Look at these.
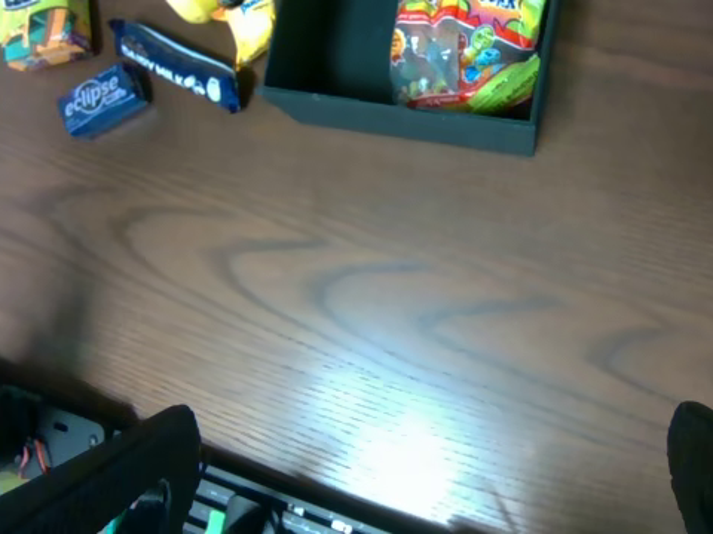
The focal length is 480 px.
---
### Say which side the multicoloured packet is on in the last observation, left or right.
Right

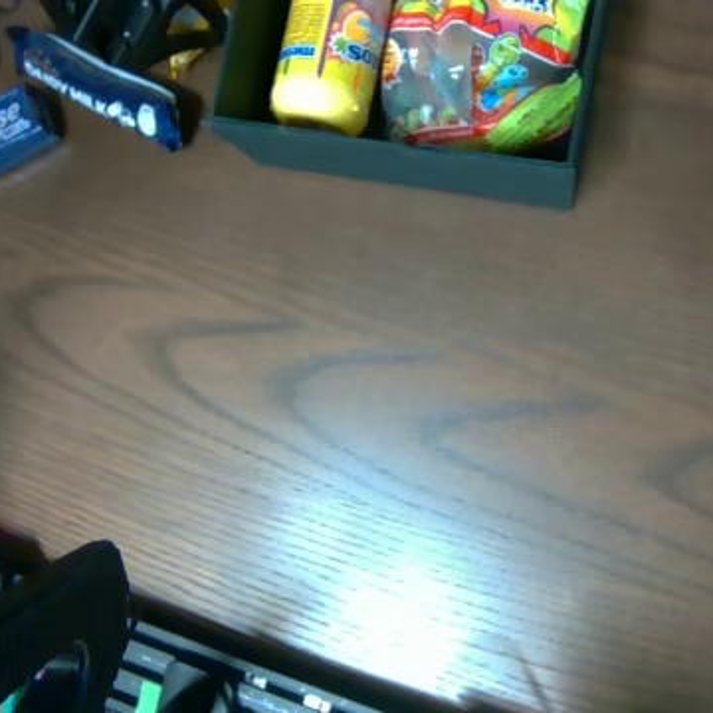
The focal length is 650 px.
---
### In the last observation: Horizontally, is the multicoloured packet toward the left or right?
Right

